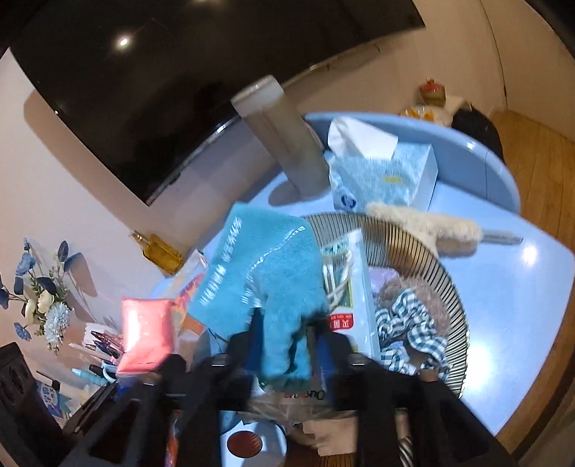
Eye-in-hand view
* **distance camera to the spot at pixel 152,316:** 141 millimeters
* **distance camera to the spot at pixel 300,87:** 485 millimeters
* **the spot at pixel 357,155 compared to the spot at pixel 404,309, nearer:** the spot at pixel 404,309
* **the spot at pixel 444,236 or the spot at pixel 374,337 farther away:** the spot at pixel 444,236
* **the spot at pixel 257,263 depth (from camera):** 153 millimeters
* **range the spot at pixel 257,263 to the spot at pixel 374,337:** 88 millimeters
